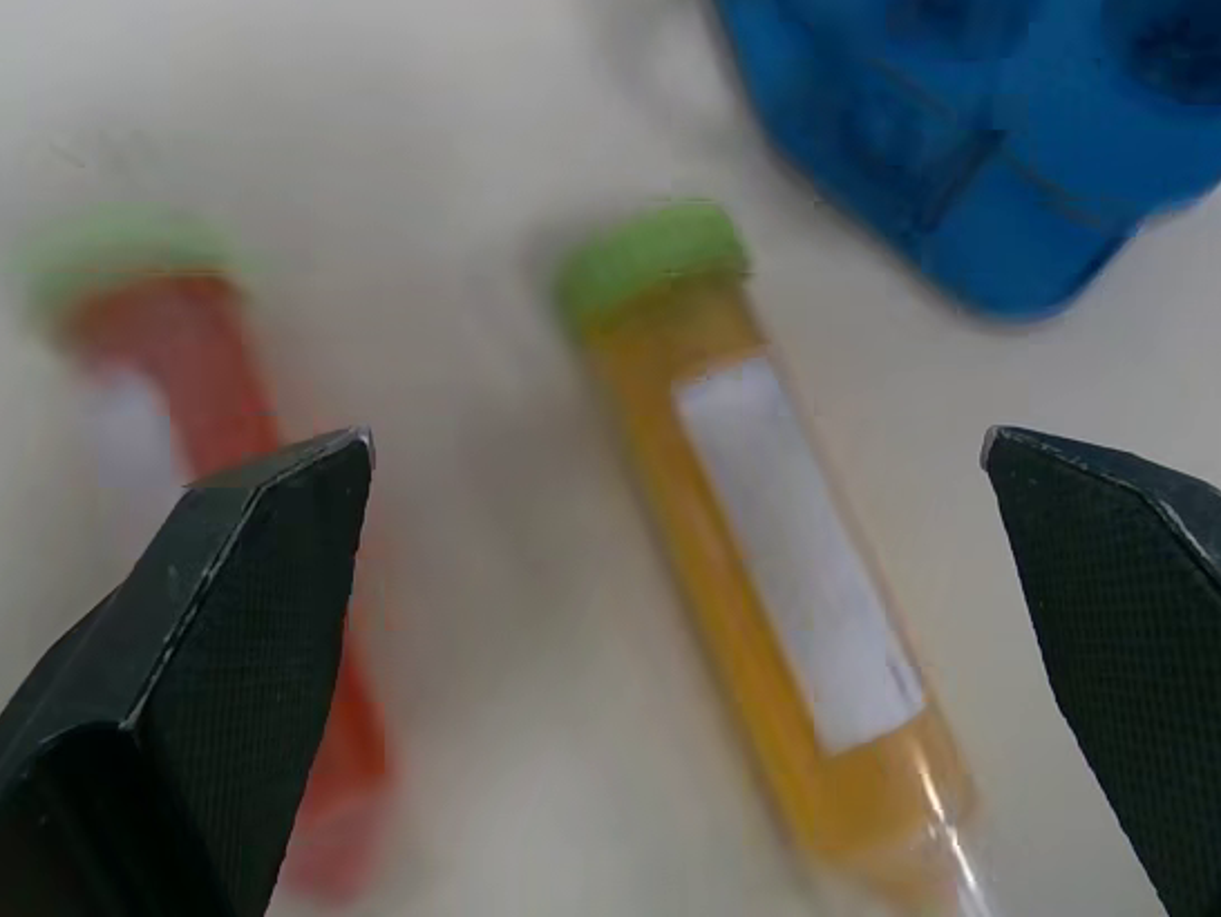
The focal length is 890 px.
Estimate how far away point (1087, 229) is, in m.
0.166
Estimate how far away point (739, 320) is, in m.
0.147
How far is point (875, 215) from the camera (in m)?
0.169
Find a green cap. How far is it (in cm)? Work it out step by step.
Pixel: (685, 240)
Edges: (556, 289), (736, 230)
Apparent span = √((736 - 556)² + (289 - 230)²) = 189 px
Real span ≈ 3.2 cm
Depth = focal length × real span / apparent span = 890 × 3.2 / 189 = 15.1 cm
